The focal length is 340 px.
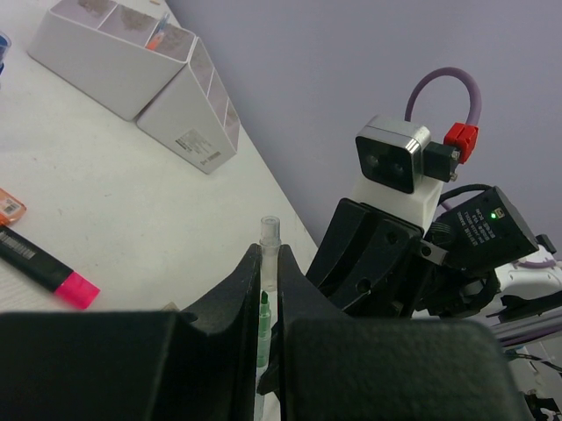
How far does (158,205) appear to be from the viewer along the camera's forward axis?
1.546 feet

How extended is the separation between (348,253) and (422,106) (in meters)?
0.549

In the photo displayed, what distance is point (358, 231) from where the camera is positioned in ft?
0.723

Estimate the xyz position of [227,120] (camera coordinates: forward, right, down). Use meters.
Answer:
(0.556, -0.095, -0.151)

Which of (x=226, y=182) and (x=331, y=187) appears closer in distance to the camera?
(x=226, y=182)

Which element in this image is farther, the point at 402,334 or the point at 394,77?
the point at 394,77

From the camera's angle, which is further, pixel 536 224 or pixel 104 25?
pixel 536 224

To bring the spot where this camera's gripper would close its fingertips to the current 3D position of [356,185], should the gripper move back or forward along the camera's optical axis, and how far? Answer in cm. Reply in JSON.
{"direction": "forward", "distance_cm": 9.7}

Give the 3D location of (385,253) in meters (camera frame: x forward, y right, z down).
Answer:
(0.206, 0.059, 0.025)

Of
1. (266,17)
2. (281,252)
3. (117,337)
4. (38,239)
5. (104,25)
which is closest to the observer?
(117,337)

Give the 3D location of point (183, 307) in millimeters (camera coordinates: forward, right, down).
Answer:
(423, -127, 117)

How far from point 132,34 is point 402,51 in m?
0.479

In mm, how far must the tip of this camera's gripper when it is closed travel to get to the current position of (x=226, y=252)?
395

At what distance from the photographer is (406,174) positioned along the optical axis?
21.3 cm

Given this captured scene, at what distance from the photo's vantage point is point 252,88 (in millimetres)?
786

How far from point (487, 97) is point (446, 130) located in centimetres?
8.6

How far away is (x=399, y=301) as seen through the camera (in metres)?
0.228

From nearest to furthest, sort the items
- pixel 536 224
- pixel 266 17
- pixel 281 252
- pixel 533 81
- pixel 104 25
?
pixel 281 252, pixel 104 25, pixel 533 81, pixel 536 224, pixel 266 17

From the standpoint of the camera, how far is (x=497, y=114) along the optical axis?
61.7 cm

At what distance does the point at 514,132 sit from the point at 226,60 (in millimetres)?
618

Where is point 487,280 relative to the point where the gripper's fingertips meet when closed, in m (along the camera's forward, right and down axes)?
(0.168, 0.196, 0.038)

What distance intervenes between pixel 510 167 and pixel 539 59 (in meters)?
0.186

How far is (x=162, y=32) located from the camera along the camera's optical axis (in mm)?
473

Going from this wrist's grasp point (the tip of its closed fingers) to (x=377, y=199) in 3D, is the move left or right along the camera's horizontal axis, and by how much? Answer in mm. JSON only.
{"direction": "right", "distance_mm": 70}

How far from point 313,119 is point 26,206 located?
0.557 meters

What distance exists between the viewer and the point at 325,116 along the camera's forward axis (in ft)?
2.421

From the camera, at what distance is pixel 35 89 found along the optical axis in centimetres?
40.8
